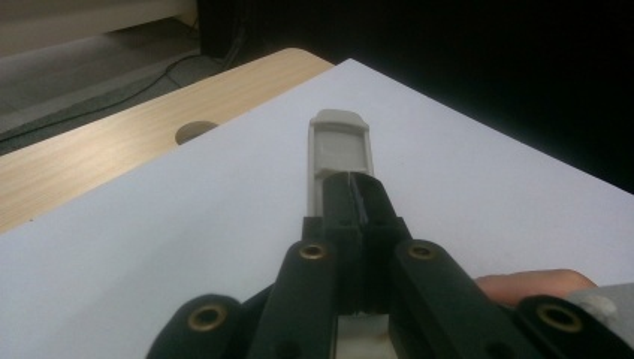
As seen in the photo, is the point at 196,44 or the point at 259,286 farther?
the point at 196,44

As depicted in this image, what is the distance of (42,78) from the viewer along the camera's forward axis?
1.35 meters

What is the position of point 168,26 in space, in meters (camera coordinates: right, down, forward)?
(-0.848, -0.875, 1.837)

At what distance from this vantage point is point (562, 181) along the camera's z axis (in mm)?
354

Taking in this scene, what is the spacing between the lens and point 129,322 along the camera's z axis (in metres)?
0.19

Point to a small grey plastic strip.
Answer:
[340,150]

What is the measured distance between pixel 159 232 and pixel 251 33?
1.22 m

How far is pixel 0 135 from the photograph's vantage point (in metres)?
1.13

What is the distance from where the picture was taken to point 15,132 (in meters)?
1.15

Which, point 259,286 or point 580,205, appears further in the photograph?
point 580,205

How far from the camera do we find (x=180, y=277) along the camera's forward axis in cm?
21.4

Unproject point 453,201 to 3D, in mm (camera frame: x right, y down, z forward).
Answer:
(130, 20, 307)

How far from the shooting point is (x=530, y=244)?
11.22 inches

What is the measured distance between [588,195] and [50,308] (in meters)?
0.48

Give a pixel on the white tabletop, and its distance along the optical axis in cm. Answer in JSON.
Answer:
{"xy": [187, 247], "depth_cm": 22.9}

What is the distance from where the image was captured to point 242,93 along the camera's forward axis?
0.41m

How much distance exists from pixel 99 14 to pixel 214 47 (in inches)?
17.76

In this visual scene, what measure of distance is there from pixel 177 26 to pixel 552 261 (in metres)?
2.09

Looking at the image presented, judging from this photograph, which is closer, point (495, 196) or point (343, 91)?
point (495, 196)
